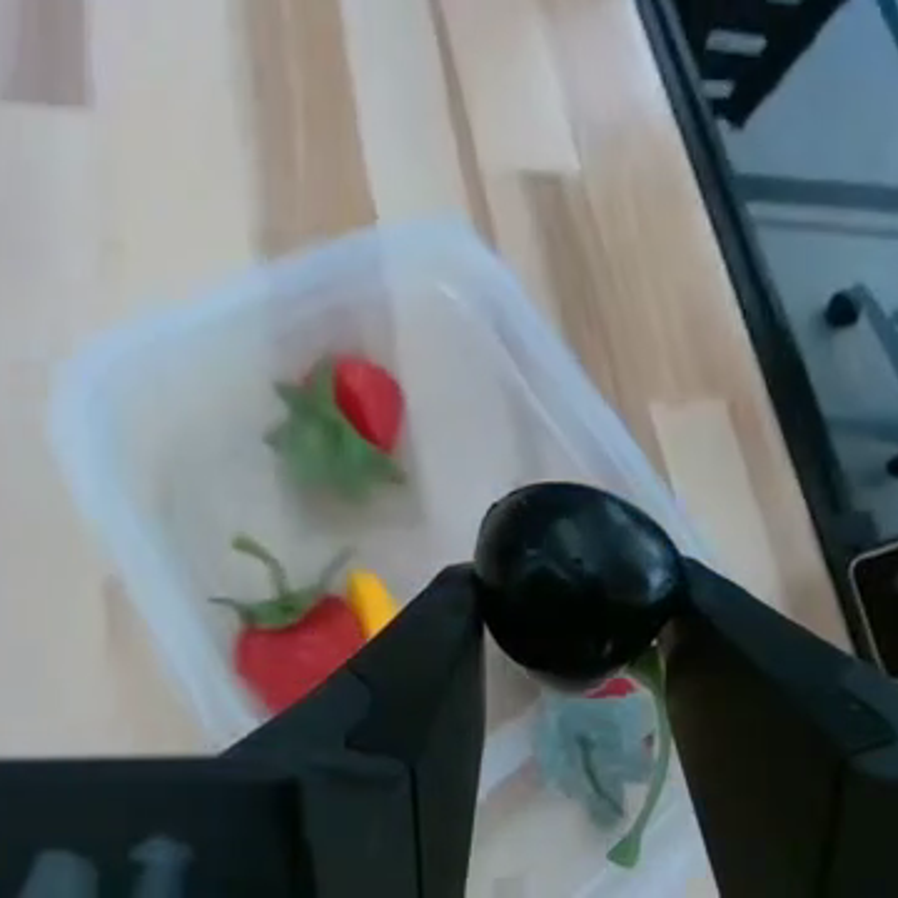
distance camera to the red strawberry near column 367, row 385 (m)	0.251
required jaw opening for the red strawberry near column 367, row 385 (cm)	2.0
